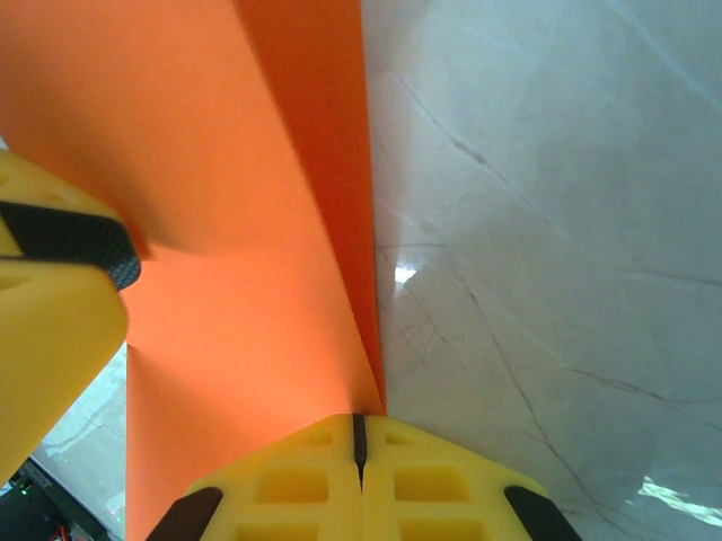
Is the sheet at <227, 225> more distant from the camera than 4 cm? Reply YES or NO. YES
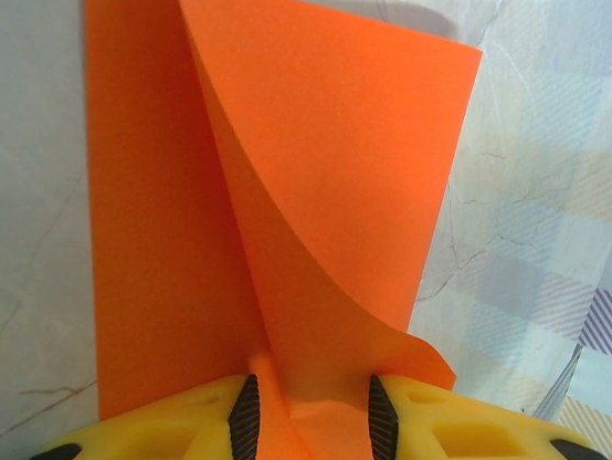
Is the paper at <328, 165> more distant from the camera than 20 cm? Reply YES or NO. NO
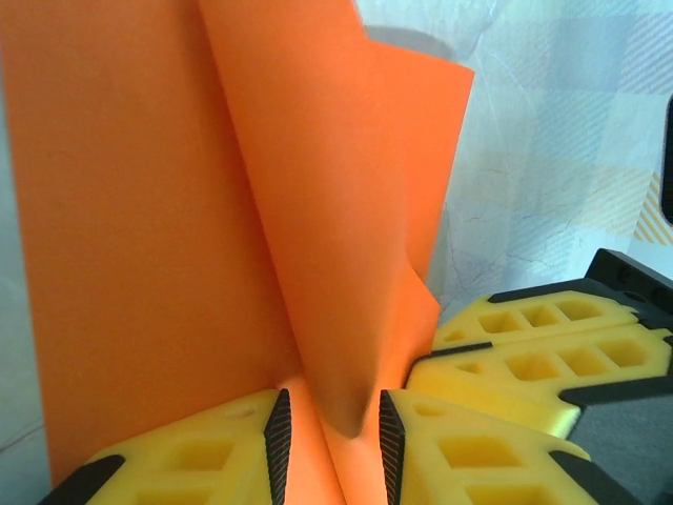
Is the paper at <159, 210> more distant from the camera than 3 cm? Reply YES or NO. YES
